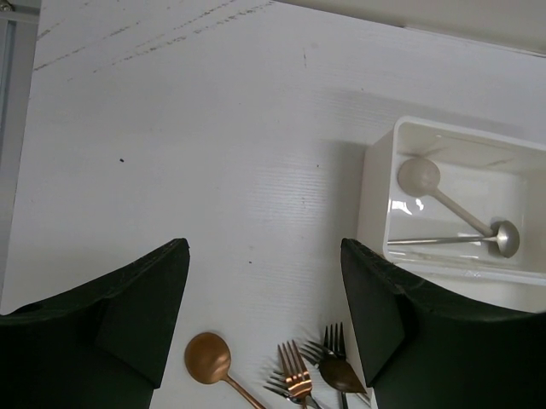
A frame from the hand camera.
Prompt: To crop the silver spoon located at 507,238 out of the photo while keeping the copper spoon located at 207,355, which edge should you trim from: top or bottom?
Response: top

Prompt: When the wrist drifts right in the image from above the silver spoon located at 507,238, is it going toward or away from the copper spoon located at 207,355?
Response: away from

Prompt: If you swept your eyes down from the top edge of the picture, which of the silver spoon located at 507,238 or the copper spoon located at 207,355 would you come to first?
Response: the silver spoon

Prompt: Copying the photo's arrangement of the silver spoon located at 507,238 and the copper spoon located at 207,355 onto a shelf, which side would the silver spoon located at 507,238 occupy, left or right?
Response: right

